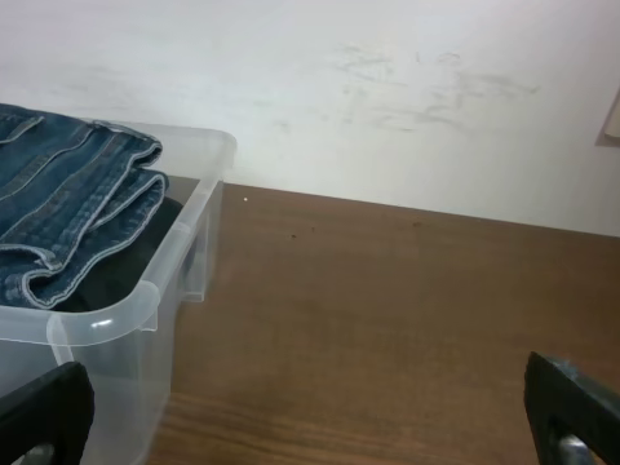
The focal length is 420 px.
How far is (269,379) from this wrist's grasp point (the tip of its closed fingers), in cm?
23.8

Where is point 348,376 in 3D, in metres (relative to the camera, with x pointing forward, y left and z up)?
(0.330, -0.029, -0.113)

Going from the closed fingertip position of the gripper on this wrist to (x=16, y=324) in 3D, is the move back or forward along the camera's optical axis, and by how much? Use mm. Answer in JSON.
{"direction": "forward", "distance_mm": 60}

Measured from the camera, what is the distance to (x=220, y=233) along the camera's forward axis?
504mm

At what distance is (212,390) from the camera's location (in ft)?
0.989

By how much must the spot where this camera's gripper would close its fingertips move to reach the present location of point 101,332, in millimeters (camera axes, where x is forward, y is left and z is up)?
(67, 78, -5)

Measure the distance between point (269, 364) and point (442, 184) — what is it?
0.398 m

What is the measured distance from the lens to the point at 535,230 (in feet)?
2.009

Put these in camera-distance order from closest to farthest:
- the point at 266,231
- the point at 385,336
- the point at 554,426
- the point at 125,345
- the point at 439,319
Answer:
the point at 554,426, the point at 125,345, the point at 385,336, the point at 439,319, the point at 266,231

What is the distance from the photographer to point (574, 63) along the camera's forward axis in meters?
0.522

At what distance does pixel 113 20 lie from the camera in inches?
21.44

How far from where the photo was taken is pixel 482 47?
0.523 metres

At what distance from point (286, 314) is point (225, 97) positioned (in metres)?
0.341

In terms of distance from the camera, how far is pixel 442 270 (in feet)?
1.603

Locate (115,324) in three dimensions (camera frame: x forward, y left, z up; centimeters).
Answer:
(16.5, 7.8, -3.7)

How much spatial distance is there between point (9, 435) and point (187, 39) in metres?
0.576

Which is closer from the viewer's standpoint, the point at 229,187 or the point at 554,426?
the point at 554,426

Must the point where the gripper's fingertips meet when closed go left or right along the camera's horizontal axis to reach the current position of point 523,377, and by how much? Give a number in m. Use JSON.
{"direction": "right", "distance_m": 0.048}

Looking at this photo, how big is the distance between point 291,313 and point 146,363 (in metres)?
0.182

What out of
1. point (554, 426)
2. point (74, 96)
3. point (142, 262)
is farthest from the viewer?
point (74, 96)

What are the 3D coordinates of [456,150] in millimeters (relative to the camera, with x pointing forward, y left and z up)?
(587, -202, 113)

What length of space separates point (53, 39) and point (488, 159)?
0.628 meters

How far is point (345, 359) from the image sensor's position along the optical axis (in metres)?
0.347

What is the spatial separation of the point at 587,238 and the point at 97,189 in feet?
2.076

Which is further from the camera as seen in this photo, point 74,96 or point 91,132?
point 74,96

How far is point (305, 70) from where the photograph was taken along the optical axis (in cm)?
55.5

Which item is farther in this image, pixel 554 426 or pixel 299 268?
pixel 299 268
